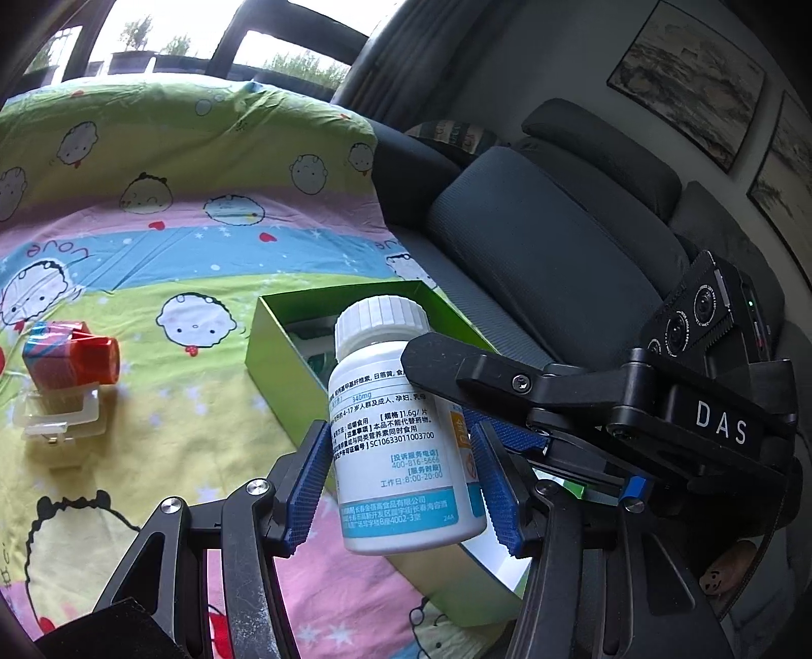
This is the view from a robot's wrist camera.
Prompt: Give me the width of the white plastic pill bottle, please. Use centimeters.
Response: It measures about 4.6 cm.

Prompt: Compute the norm of the vector from the cartoon-print bedsheet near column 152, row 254 to the white plastic pill bottle near column 400, row 430. Use centimeters.
Response: Looks like 35.8 cm.

Prompt: What depth would a depth sensor at the camera report for the white plastic pill bottle? Use centimeters.
Response: The depth is 9.3 cm.

